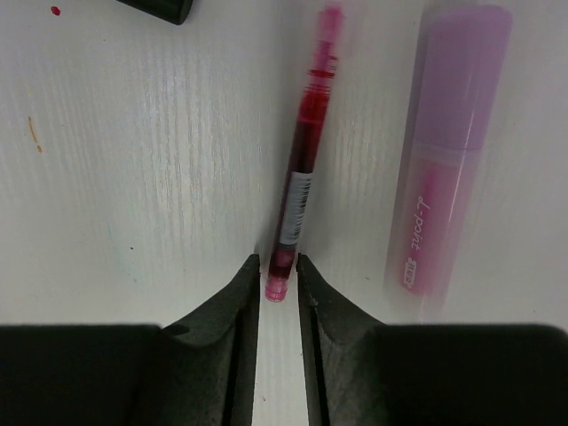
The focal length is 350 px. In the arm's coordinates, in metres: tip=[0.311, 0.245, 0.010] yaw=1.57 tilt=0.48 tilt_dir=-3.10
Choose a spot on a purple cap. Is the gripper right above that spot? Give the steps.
Purple cap: at (468, 39)
Going straight down, the gripper lands at: (277, 262)
Offset right in the picture ~ 0.058 m
Offset up in the picture ~ 0.084 m
Picture right, in the arm's axes = (cos(yaw), sin(yaw)) = (cos(1.57), sin(1.57)) = (0.001, 1.000)
Picture up, in the arm's axes = (-sin(yaw), cos(yaw)) = (-1.000, 0.001)
Move = offset right * picture right + offset up * picture up = 0.058 * (0.001, 1.000) + 0.084 * (-1.000, 0.001) = (-0.084, 0.058) m
Goal = tip + move = (0.311, 0.245) + (-0.084, 0.058) = (0.227, 0.303) m
Length of the move = sqrt((-0.084)**2 + 0.058**2) = 0.102 m
Lined up (within 0.02 m)? 0.102 >= 0.02, so no
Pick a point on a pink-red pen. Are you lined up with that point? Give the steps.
Pink-red pen: at (318, 90)
Going straight down, the gripper lands at: (277, 262)
Offset right in the picture ~ 0.015 m
Offset up in the picture ~ 0.069 m
Picture right, in the arm's axes = (cos(yaw), sin(yaw)) = (cos(1.57), sin(1.57)) = (0.001, 1.000)
Picture up, in the arm's axes = (-sin(yaw), cos(yaw)) = (-1.000, 0.001)
Move = offset right * picture right + offset up * picture up = 0.015 * (0.001, 1.000) + 0.069 * (-1.000, 0.001) = (-0.069, 0.015) m
Goal = tip + move = (0.311, 0.245) + (-0.069, 0.015) = (0.242, 0.260) m
Length of the move = sqrt((-0.069)**2 + 0.015**2) = 0.071 m
Lined up (within 0.02 m)? 0.071 >= 0.02, so no
